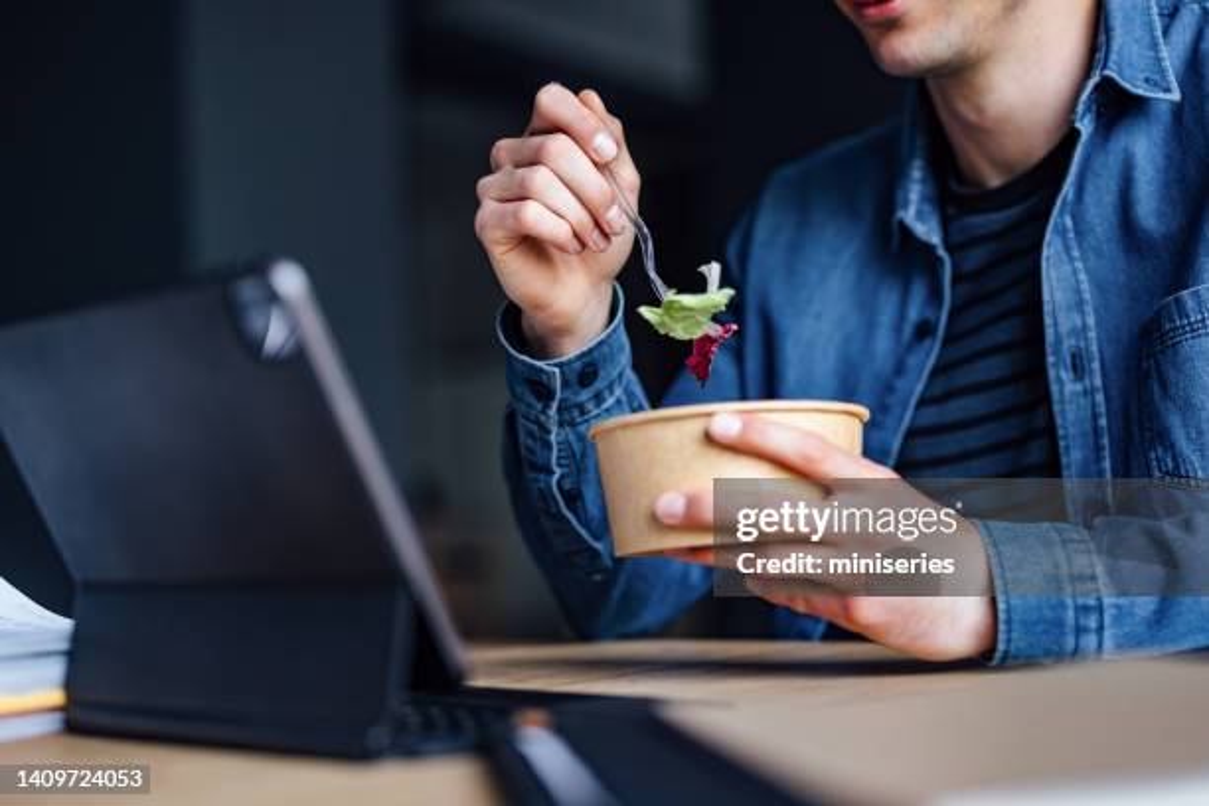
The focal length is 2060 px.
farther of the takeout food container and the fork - The fork.
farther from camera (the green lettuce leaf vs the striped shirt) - The striped shirt.
